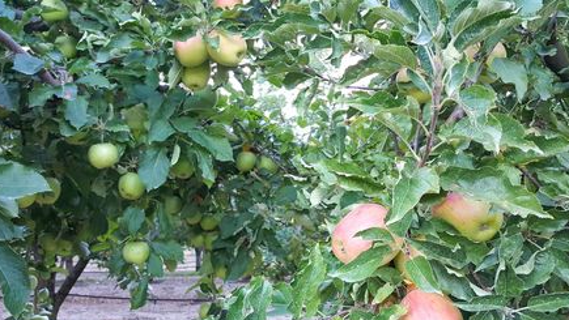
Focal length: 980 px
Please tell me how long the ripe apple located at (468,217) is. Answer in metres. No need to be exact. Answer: about 0.07m
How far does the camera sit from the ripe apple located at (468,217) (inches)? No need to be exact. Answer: about 42in
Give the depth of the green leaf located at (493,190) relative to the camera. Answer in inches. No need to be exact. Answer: about 39in
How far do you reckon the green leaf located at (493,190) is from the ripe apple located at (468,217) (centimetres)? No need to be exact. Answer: about 9cm
